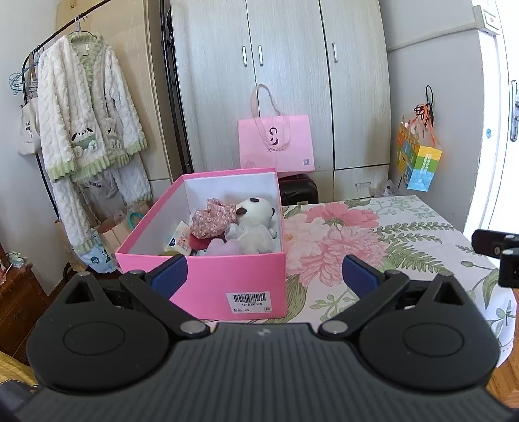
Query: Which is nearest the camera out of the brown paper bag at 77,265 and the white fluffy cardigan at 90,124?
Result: the white fluffy cardigan
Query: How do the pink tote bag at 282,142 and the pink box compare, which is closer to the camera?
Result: the pink box
